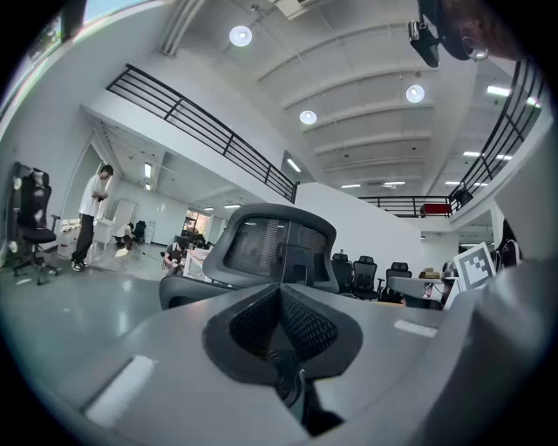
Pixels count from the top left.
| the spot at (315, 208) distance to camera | 436.7 cm |
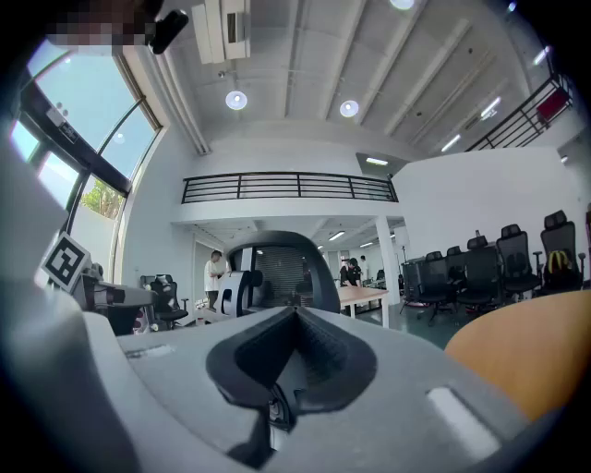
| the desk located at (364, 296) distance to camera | 141.2 cm |
